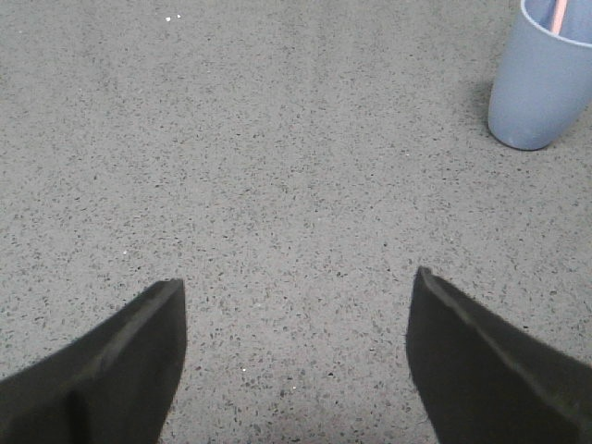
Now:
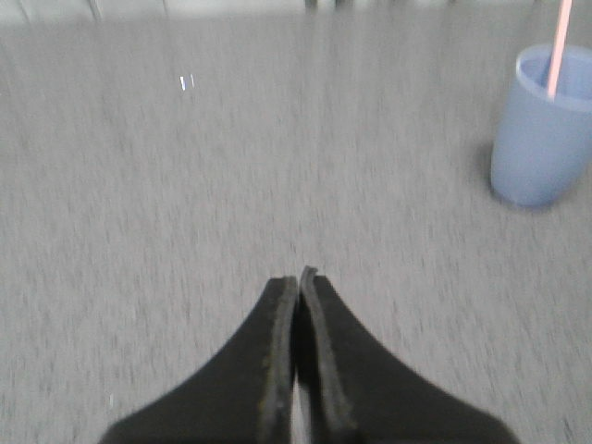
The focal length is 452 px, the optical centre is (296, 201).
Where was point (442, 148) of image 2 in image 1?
[439, 88]
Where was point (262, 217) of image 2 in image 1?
[253, 159]
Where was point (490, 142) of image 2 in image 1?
[489, 83]
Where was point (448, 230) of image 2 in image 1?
[441, 172]
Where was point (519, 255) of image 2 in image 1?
[512, 196]
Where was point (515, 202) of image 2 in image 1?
[511, 142]
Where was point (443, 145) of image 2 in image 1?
[440, 85]
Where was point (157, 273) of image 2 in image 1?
[147, 215]
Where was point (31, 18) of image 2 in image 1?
out of view
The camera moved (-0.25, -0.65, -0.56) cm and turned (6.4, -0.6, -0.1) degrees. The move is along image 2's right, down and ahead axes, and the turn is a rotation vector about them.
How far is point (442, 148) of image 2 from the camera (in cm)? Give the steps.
In image 1: (439, 88)
Lens distortion: small
Corrected for the turn = (439, 88) rotated by (-6.4, 0.6, 0.1) degrees = (441, 140)
Parallax in y = 140 - 148 = -8 px, too small to triangulate
Estimated depth ≈ 43.8 cm
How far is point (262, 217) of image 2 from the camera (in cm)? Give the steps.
In image 1: (253, 159)
Lens distortion: small
Corrected for the turn = (253, 159) rotated by (-6.4, 0.6, 0.1) degrees = (258, 210)
Parallax in y = 210 - 217 = -7 px, too small to triangulate
Estimated depth ≈ 36.9 cm
